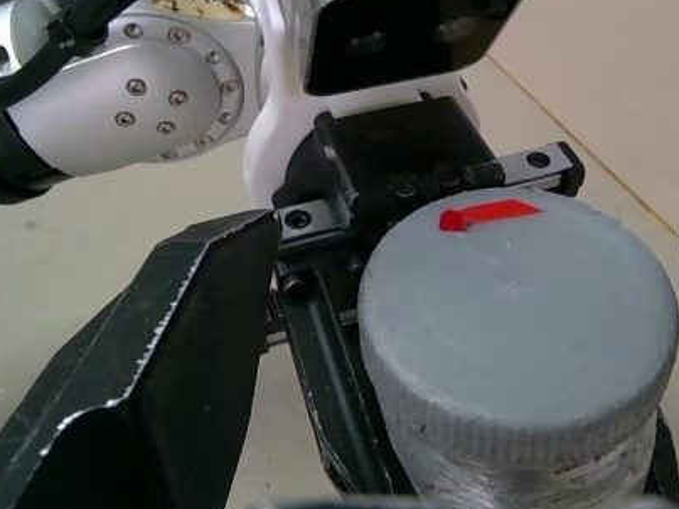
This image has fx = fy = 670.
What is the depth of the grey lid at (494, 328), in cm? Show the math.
Physical span ≈ 4.5 cm
Edges: (363, 328), (678, 328)
Span in pixels = 678 - 363 = 315 px
Distance = focal length * physical span / span in pixels = 670 * 4.5 / 315 = 9.6 cm
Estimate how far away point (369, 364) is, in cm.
9.6
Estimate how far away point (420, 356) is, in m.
0.090
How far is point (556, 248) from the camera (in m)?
0.106
